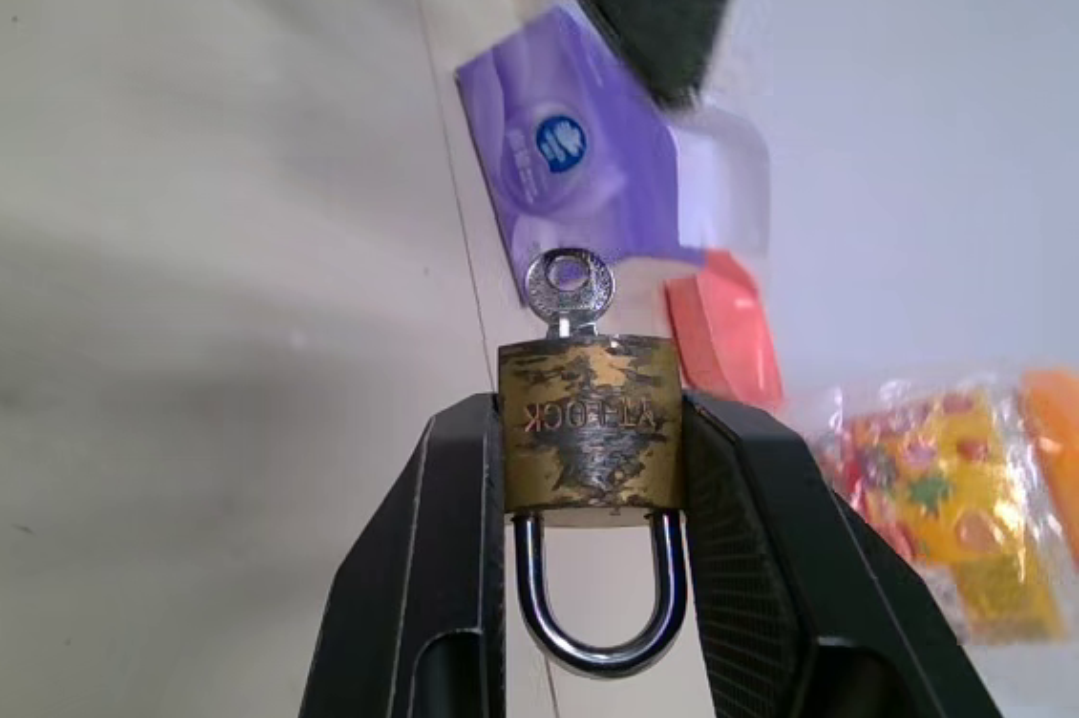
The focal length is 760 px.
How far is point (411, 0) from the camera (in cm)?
37.9
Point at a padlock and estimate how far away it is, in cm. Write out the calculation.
Pixel: (589, 400)
Opposite edges: (585, 250), (598, 676)
Apparent span = √((598 − 585)² + (676 − 250)²) = 426 px
True span ≈ 5.5 cm
Distance = focal length × true span / apparent span = 760 × 5.5 / 426 = 9.8 cm
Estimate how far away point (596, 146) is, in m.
0.34
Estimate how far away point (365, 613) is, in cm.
6.3
